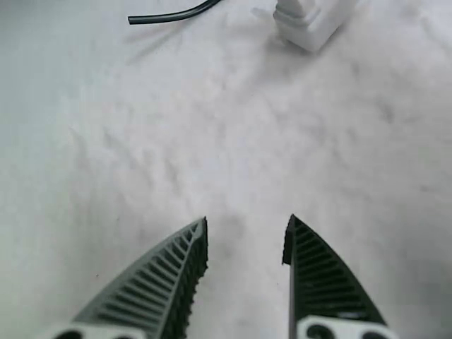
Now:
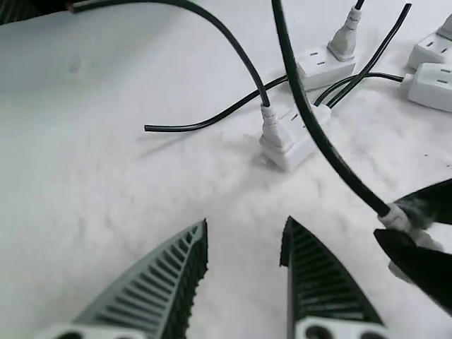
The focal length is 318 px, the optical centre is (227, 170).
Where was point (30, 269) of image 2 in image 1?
[37, 198]
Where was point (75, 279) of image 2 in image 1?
[83, 204]
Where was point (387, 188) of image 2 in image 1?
[446, 57]
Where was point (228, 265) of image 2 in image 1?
[247, 174]
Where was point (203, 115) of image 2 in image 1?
out of view
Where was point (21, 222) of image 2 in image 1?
[18, 150]
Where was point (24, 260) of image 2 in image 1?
[29, 190]
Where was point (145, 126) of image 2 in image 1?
[130, 18]
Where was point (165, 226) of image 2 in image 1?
[171, 138]
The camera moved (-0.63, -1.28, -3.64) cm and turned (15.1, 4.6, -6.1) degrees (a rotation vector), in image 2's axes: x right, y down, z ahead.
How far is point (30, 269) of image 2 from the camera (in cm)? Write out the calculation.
In image 1: (37, 198)
Lens distortion: small
Corrected for the turn = (37, 198) rotated by (-15.1, -4.6, 6.1) degrees = (-18, 266)
Parallax in x = -18 − 30 = -48 px
Pixels from centre = -18 − 227 = -245 px
Depth = (focal length × move right − pixels from centre × move ahead) / parallax = (318 × (-0.63) − (-245) × (-3.64)) / (-48) = (-200.34 − 891.8) / (-48) = -1092.14 / (-48) = 22.8 cm
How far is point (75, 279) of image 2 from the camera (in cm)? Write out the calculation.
In image 1: (83, 204)
Lens distortion: small
Corrected for the turn = (83, 204) rotated by (-15.1, -4.6, 6.1) degrees = (33, 278)
Parallax in x = 33 − 75 = -42 px
Pixels from centre = 33 − 227 = -194 px
Depth = (focal length × move right − pixels from centre × move ahead) / parallax = (318 × (-0.63) − (-194) × (-3.64)) / (-42) = (-200.34 − 706.16) / (-42) = -906.5 / (-42) = 21.6 cm
